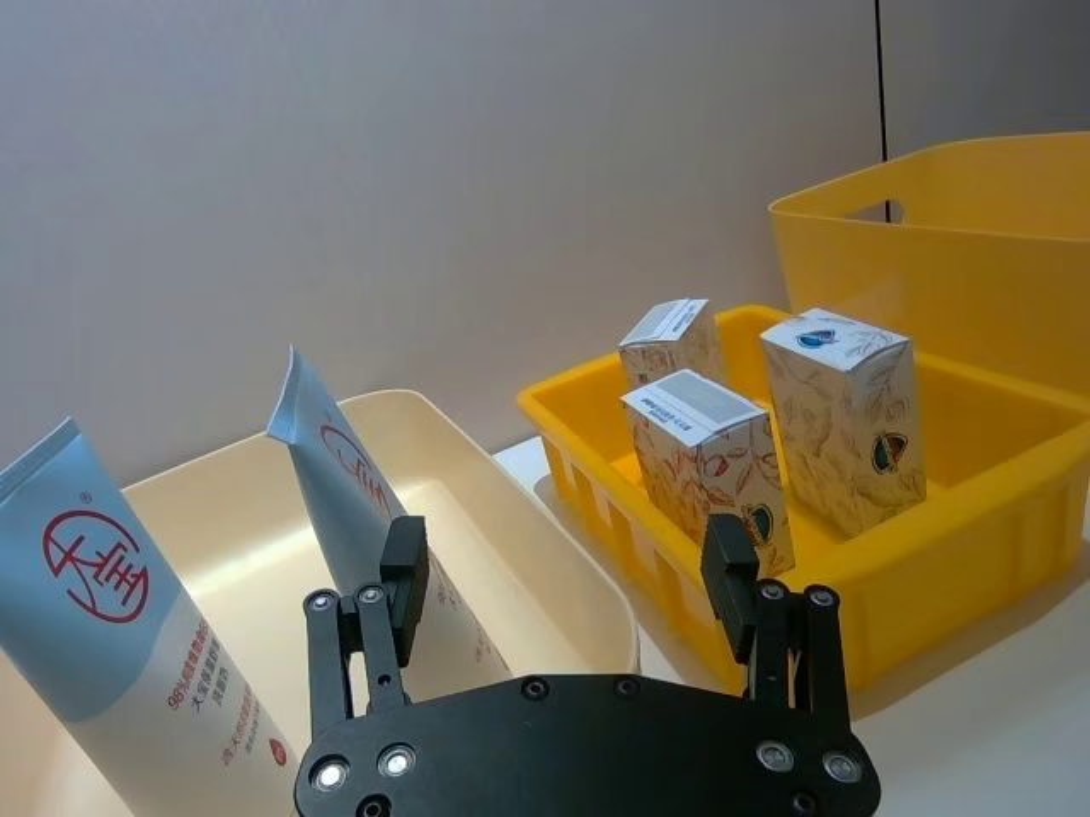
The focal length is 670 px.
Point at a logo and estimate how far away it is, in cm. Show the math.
Position in the image: (92, 554)
Edges: (53, 519), (142, 609)
Span in the image = √((142 − 53)² + (609 − 519)²) = 127 px
True span ≈ 3.8 cm
Depth = focal length × true span / span in the image = 670 × 3.8 / 127 = 20.0 cm
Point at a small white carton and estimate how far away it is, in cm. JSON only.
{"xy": [842, 375], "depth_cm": 27.3}
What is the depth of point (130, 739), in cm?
19.1
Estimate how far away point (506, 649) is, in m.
0.322
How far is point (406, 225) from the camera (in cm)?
44.1
